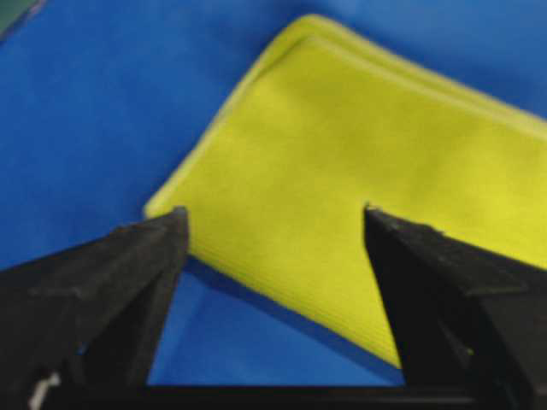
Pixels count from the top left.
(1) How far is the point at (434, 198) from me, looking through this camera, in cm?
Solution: 26.4
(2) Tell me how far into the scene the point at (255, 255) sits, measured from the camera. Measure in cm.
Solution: 24.9
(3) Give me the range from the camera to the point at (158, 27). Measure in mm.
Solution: 315
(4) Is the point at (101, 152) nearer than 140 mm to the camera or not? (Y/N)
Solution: N.
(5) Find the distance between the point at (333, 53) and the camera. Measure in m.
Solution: 0.312
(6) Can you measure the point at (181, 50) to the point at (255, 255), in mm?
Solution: 132
